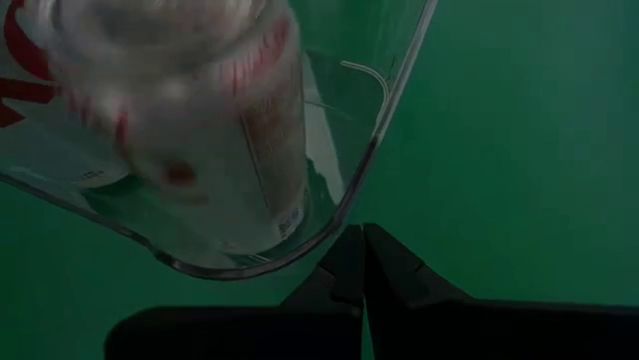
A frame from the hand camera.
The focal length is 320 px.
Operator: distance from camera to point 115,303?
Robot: About 7 inches.
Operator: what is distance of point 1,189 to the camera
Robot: Estimated at 8 inches.
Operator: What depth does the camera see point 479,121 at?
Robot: Looks like 8 inches.
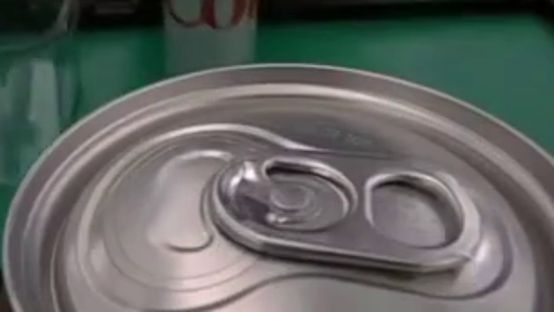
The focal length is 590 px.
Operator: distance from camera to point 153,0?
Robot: About 21 inches.
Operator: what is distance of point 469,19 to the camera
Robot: Estimated at 23 inches.
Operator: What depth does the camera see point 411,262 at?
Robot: Looks like 3 inches.
